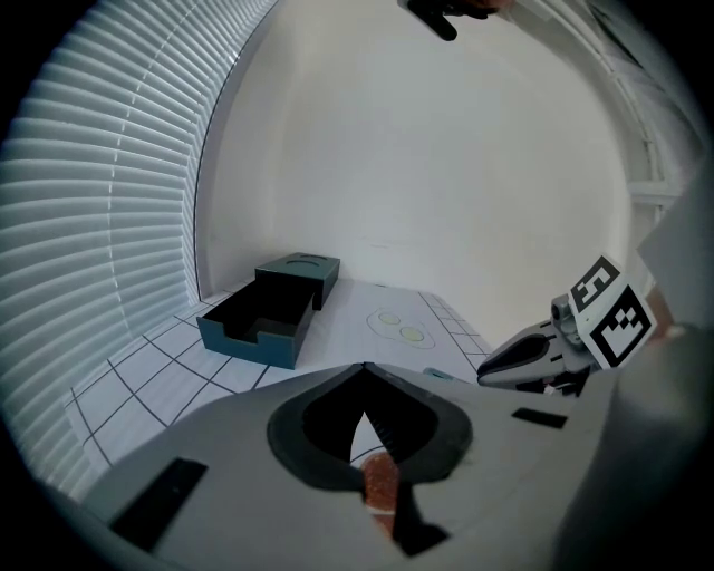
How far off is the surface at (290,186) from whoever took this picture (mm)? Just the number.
471
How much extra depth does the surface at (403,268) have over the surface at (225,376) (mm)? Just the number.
401
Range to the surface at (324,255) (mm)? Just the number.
535
